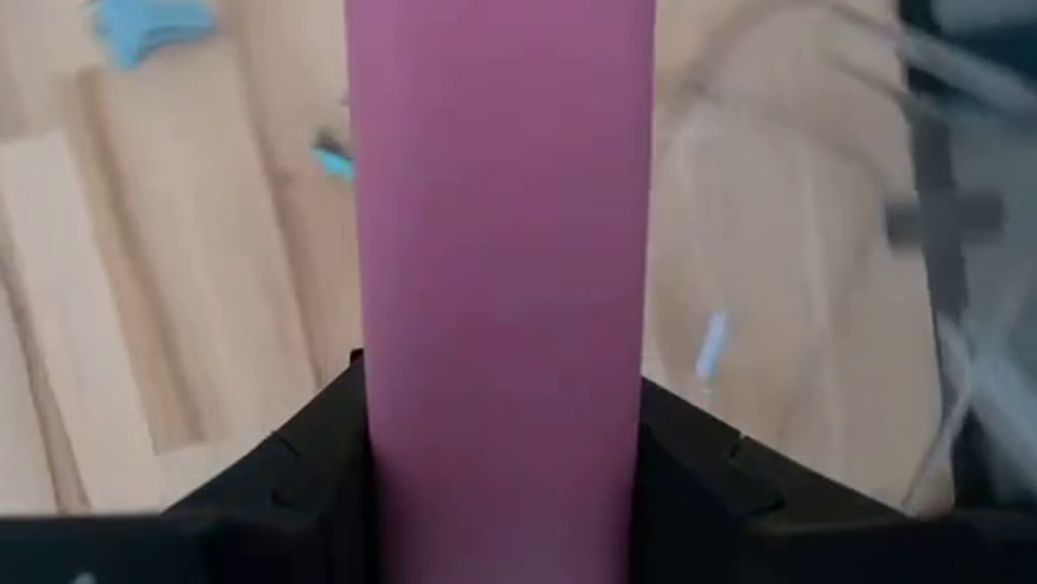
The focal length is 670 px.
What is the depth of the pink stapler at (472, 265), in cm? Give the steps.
Real span ≈ 3.0 cm
Opposite edges: (361, 265), (644, 265)
Span in pixels = 644 − 361 = 283 px
Depth = focal length × real span ÷ span in pixels = 670 × 3.0 ÷ 283 = 7.1 cm
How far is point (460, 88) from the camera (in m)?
0.06
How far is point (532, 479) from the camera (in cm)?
7.3
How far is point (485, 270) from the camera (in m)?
0.07
